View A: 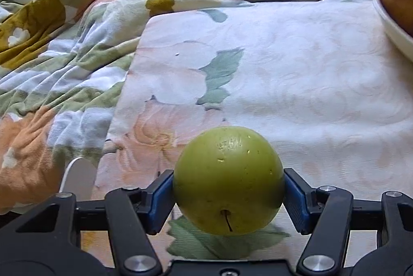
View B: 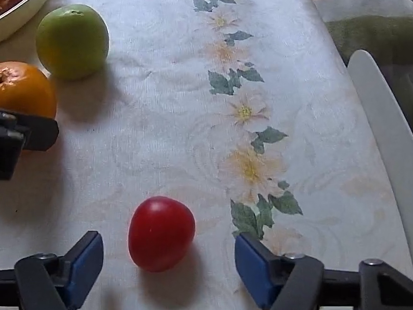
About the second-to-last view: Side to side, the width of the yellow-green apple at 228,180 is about 4.8 centimeters.
